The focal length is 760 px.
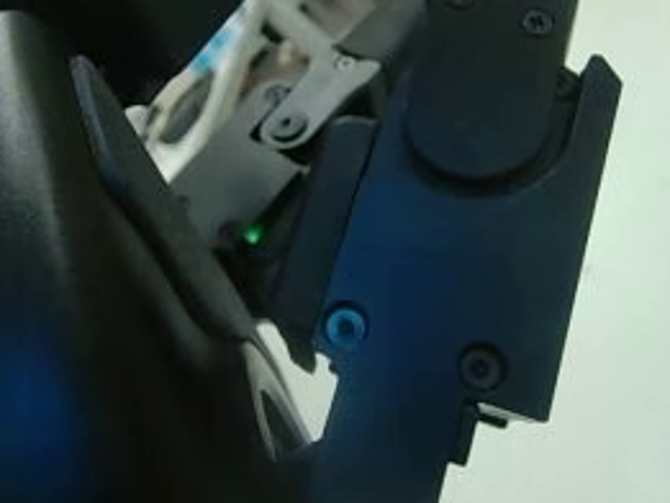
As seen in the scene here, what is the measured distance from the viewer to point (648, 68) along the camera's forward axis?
335mm

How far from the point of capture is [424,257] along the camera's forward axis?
0.063 m

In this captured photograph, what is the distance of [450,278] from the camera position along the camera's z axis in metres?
0.063

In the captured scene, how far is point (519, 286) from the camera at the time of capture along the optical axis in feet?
0.205

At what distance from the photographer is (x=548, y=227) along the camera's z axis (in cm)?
6.3

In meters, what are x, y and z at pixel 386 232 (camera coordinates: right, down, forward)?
(0.004, -0.002, 0.064)

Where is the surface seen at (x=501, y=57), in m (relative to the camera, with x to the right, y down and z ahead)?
(0.014, -0.016, 0.064)

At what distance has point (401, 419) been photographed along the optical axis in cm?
6.1

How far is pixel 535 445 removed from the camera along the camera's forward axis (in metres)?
0.252

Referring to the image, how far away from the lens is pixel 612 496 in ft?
0.708

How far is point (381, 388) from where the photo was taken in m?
0.062

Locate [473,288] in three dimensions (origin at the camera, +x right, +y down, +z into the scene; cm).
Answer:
(1.1, 0.3, 6.3)
